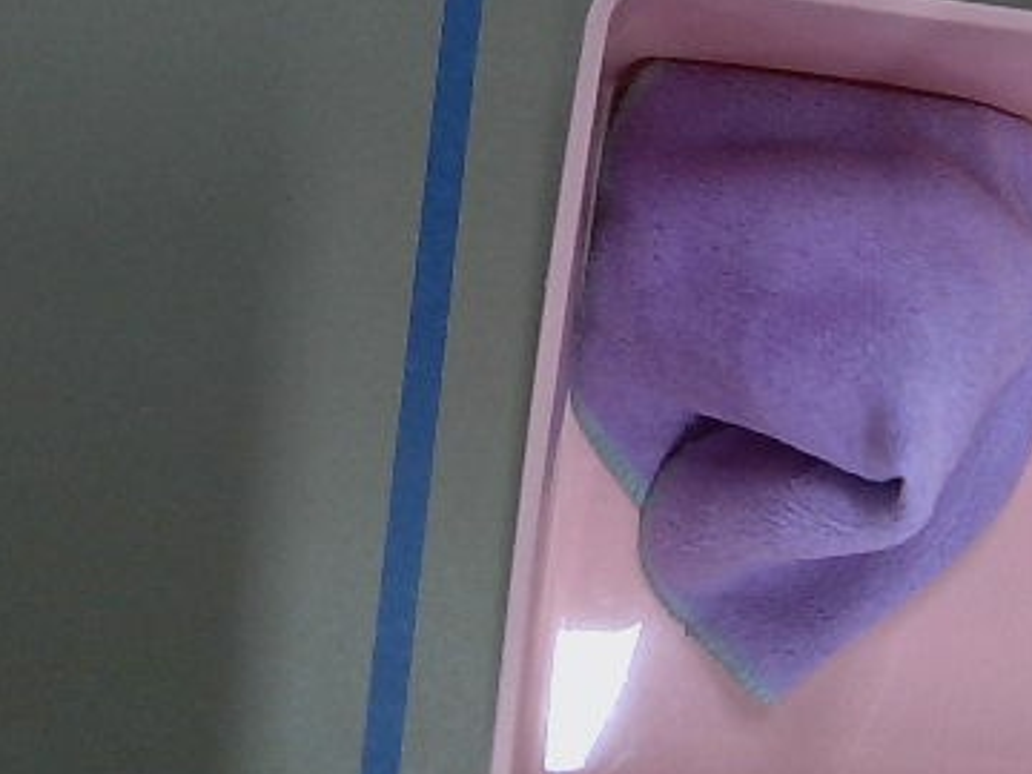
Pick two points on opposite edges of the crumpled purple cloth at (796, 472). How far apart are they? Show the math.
Physical size ≈ 16.0 cm
Opposite edges: (763, 694), (854, 85)
Size in pixels = √((854 − 763)² + (694 − 85)²) = 616 px
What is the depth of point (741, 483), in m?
0.310
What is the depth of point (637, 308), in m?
0.310
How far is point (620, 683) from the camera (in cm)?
35.6
